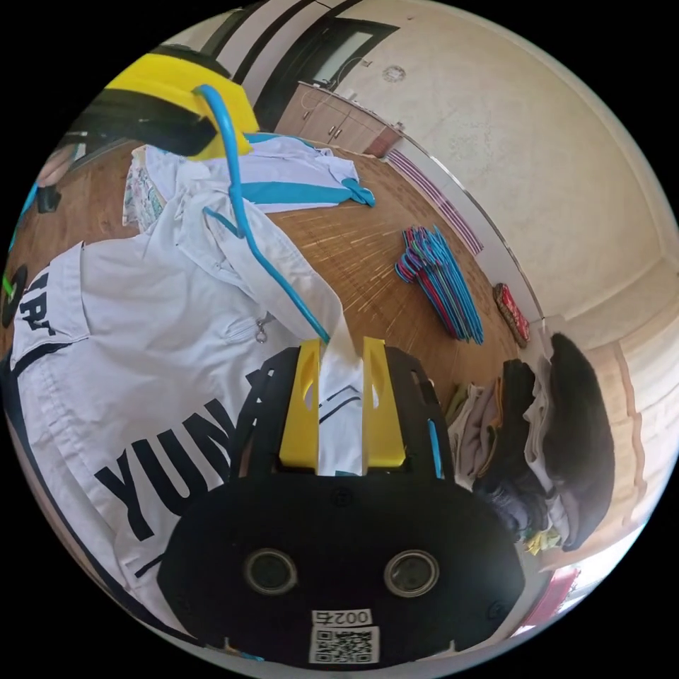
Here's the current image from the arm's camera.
**What distance separates the point at (x=482, y=195) from the camera? Give it in mm. Digits only.**
1552

**camera to the point at (x=187, y=452) distance pls
Give it in mm. Digits only.**
186

**What is the true 3D distance from the point at (x=494, y=486) to the point at (x=403, y=209)? Give it in mm. Digits only.**
1510

**Judging by depth only, is the point at (x=481, y=237) nearer to the viewer than the point at (x=322, y=218)?**
no

**What distance is the point at (x=494, y=486) from the camera at? Give it in mm. Digits only.**
256

**So how far away from us is the point at (x=403, y=209) in this picture? Give it in mm. Digits only.**
1154

**How much is the distance from the point at (x=481, y=237) to the point at (x=322, y=218)? Give it in mm. Digits only.**
2320

**From the camera's point of view, is the point at (x=500, y=356) more than 510 mm away?**
yes

